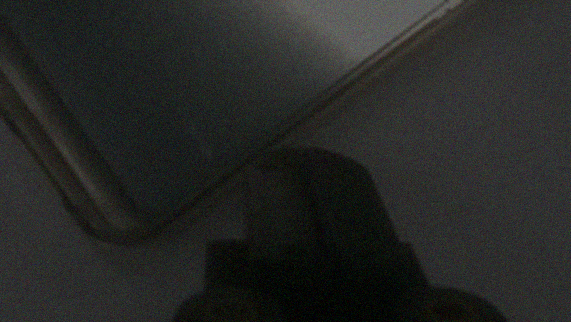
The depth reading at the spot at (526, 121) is 11.3 centimetres.
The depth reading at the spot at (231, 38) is 11.6 centimetres.
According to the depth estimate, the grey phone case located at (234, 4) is 11.6 centimetres from the camera.
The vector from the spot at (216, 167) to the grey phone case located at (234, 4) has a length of 2.8 centimetres.
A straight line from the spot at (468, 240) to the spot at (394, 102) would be 2.6 centimetres long.
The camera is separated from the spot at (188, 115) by 11.5 centimetres.
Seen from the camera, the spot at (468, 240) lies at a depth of 11.3 centimetres.
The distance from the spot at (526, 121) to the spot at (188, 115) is 5.6 centimetres.
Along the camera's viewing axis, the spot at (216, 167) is 11.5 centimetres out.
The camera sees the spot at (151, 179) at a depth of 11.5 centimetres.
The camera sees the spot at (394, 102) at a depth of 11.4 centimetres.
